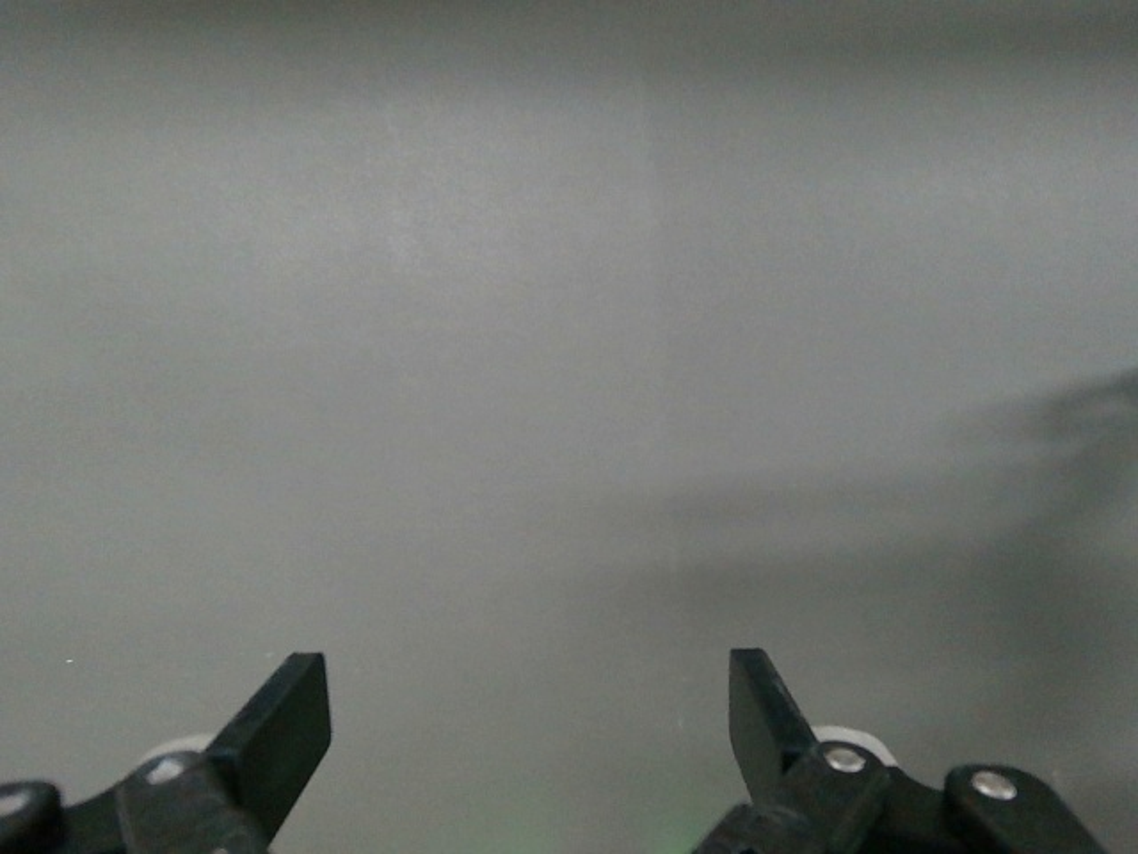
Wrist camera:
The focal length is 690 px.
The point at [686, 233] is 0.0 cm above the tabletop.
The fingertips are 44.3 cm off the tabletop.
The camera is 59.5 cm above the tabletop.
